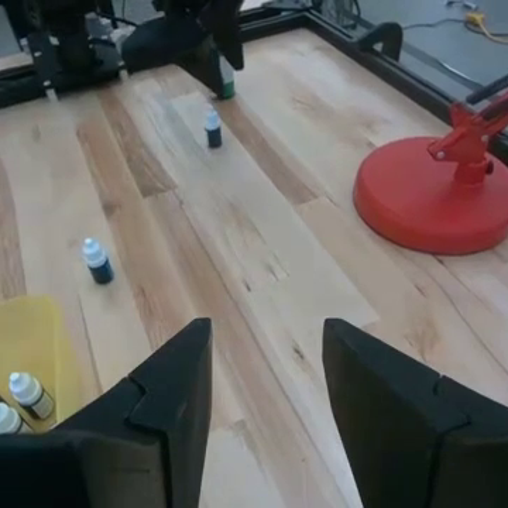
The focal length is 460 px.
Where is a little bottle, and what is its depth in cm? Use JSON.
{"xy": [27, 390], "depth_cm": 31.0}
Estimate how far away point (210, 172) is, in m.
0.507
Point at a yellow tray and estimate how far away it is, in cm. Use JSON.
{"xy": [7, 337], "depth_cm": 35.4}
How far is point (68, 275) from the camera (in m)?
0.423
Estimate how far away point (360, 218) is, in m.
0.440
